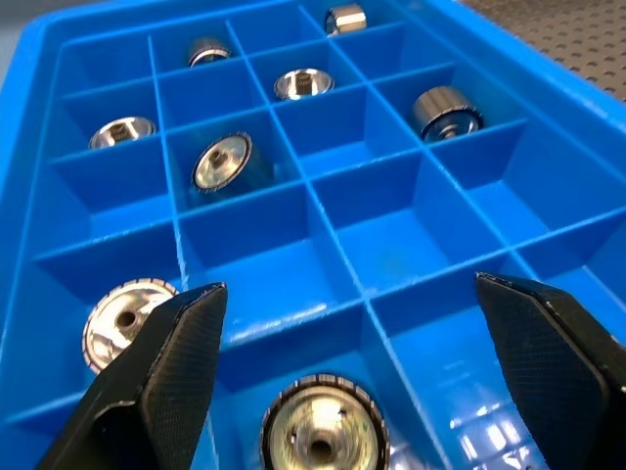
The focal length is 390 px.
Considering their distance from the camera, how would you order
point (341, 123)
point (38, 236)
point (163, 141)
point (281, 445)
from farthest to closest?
point (341, 123)
point (163, 141)
point (38, 236)
point (281, 445)

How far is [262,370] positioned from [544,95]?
154 mm

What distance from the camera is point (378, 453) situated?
107 millimetres

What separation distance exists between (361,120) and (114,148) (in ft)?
0.40

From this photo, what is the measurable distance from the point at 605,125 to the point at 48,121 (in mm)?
230

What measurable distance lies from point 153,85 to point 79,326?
0.13 metres

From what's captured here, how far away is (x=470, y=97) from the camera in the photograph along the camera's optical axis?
19.3 centimetres

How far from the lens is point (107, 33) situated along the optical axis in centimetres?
23.0

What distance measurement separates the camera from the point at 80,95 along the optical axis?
19.4 cm

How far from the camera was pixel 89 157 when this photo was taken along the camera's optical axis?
170 mm

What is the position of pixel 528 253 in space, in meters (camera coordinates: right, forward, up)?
(0.073, 0.131, -0.005)

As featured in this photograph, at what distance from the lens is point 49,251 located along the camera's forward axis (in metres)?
0.14

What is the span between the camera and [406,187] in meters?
0.17

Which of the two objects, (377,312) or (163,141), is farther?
(163,141)

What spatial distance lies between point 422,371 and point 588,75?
265mm

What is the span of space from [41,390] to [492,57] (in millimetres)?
218

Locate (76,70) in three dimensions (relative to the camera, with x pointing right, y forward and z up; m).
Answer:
(-0.139, 0.220, 0.098)

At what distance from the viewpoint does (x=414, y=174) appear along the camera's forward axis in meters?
0.17

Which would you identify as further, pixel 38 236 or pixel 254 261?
pixel 254 261

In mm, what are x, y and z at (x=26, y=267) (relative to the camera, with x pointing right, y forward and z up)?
(-96, 126, -10)

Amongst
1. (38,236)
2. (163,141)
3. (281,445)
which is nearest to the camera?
(281,445)

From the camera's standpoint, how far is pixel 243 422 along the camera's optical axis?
12.8 cm

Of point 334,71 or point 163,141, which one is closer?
point 163,141
